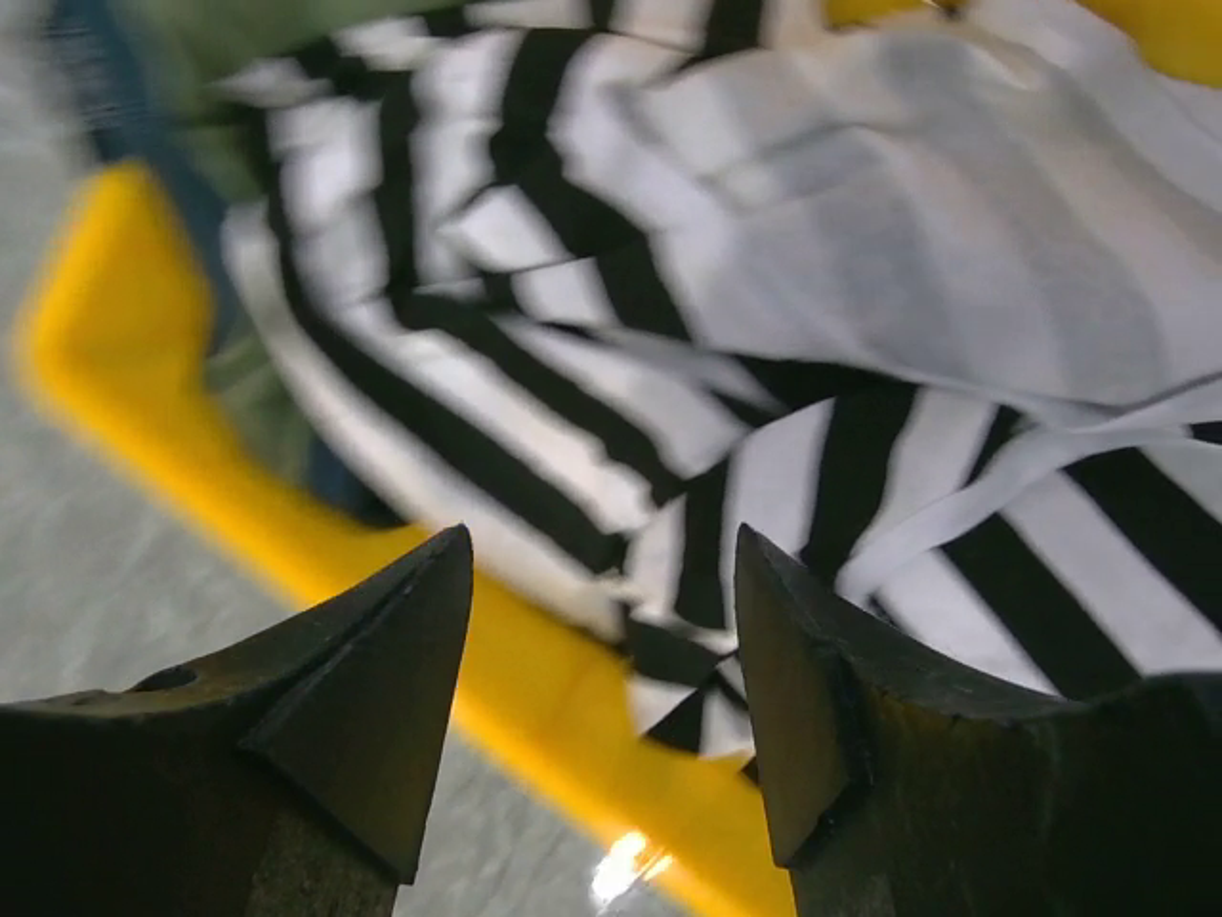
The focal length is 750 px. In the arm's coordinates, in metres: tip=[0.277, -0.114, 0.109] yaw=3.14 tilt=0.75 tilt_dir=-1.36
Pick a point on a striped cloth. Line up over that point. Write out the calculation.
Striped cloth: pixel (625, 281)
Going straight down, the gripper lands at: (650, 493)
Gap right in the image ≈ -0.005 m
Gap up in the image ≈ 0.056 m
Image right, in the arm's axes = (cos(yaw), sin(yaw)) = (cos(3.14), sin(3.14)) = (-1.000, 0.002)
Image up, in the arm's axes = (-sin(yaw), cos(yaw)) = (-0.002, -1.000)
Move = gap right × image right + gap up × image up = -0.005 × (-1.000, 0.002) + 0.056 × (-0.002, -1.000) = (0.005, -0.056) m
New position = tip + move = (0.277, -0.114) + (0.005, -0.056) = (0.282, -0.170) m
Distance to move = √(0.005² + (-0.056)²) = 0.056 m
Lined up before the move (within 0.02 m)? 0.056 ≥ 0.02, so no
